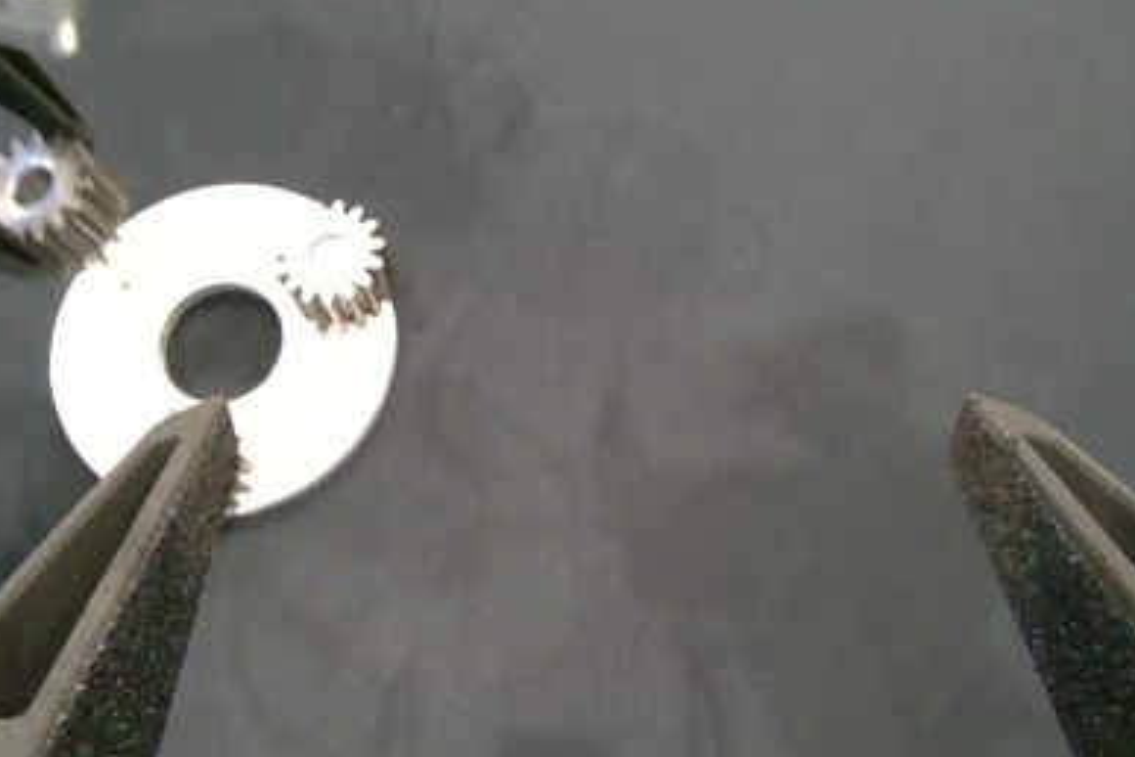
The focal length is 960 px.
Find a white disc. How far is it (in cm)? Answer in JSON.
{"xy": [203, 244], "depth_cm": 38.9}
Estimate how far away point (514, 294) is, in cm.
38.2
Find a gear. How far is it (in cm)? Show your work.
Position in the image: (332, 274)
Endpoints: (302, 311), (379, 234)
Apparent size = √((379 - 302)² + (311 - 234)²) = 109 px
Physical size ≈ 4.2 cm
Distance from the camera = focal length × physical size / apparent size = 960 × 4.2 / 109 = 37.0 cm
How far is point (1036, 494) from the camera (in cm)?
10.5
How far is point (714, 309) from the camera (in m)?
0.376
